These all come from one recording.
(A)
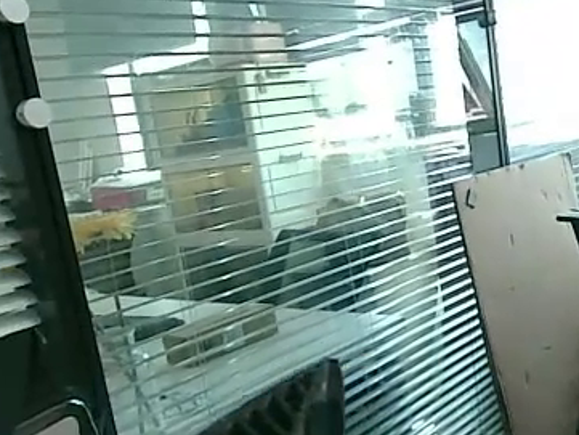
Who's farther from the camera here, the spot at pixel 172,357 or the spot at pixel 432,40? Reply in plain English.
Between the spot at pixel 172,357 and the spot at pixel 432,40, the more distant from the lens is the spot at pixel 432,40.
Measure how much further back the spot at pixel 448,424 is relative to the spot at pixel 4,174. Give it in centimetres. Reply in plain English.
The difference in camera distance, the spot at pixel 448,424 minus the spot at pixel 4,174, is 37.5 centimeters.
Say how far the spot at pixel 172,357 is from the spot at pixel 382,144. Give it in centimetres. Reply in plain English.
The distance separating the spot at pixel 172,357 and the spot at pixel 382,144 is roughly 47.6 centimeters.
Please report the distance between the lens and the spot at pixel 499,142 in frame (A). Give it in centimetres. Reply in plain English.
In camera coordinates, the spot at pixel 499,142 in frame (A) has a depth of 133.1 centimeters.
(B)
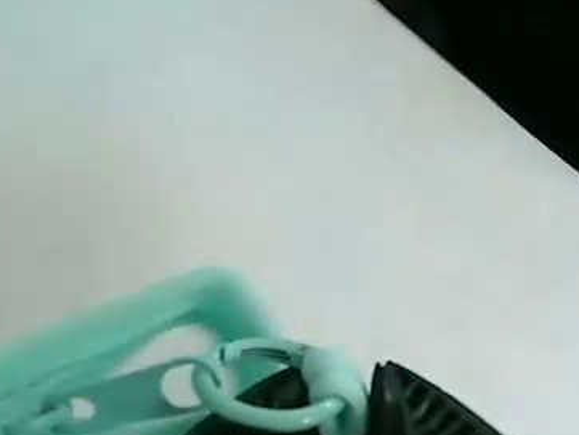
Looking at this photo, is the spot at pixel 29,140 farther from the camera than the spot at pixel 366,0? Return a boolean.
false
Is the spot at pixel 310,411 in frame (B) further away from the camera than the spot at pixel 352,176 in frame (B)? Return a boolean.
false
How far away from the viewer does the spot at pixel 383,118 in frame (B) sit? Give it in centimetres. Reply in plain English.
The image puts the spot at pixel 383,118 in frame (B) at a depth of 38.7 centimeters.
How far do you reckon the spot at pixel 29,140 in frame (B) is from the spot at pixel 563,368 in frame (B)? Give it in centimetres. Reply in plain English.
The direct distance between the spot at pixel 29,140 in frame (B) and the spot at pixel 563,368 in frame (B) works out to 27.4 centimeters.
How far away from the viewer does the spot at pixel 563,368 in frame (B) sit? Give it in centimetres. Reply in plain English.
Along the camera's viewing axis, the spot at pixel 563,368 in frame (B) is 33.7 centimeters out.
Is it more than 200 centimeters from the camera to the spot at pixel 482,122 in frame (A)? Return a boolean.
false
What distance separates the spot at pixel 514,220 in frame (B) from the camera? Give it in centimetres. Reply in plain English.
The distance from the camera to the spot at pixel 514,220 in frame (B) is 37.0 centimeters.
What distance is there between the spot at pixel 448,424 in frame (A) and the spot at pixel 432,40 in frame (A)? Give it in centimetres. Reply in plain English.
Going straight from the spot at pixel 448,424 in frame (A) to the spot at pixel 432,40 in frame (A) covers 64.7 centimeters.
